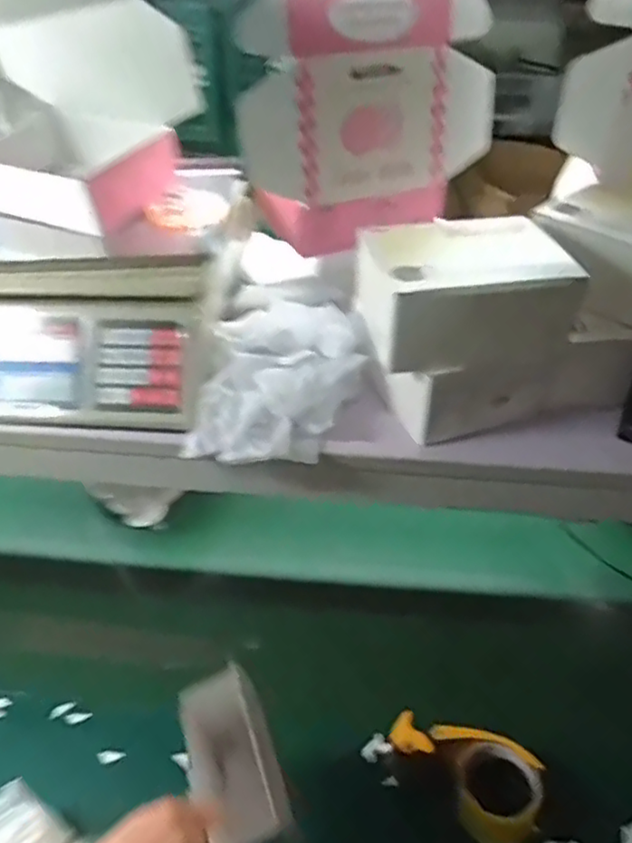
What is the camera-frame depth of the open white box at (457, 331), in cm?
53.8
